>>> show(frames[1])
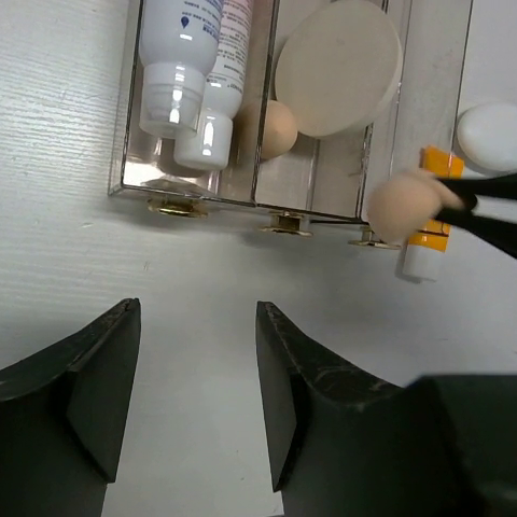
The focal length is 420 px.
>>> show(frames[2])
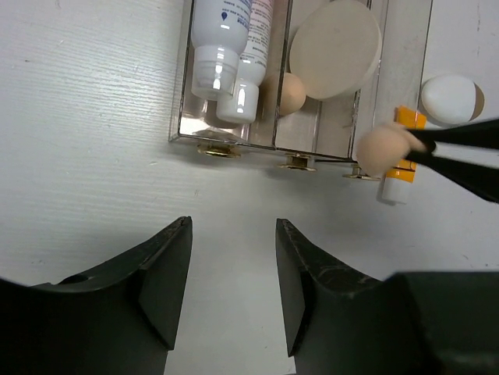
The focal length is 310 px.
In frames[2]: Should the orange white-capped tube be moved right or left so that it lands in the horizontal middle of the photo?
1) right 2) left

2) left

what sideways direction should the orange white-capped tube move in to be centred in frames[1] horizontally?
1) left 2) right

1) left

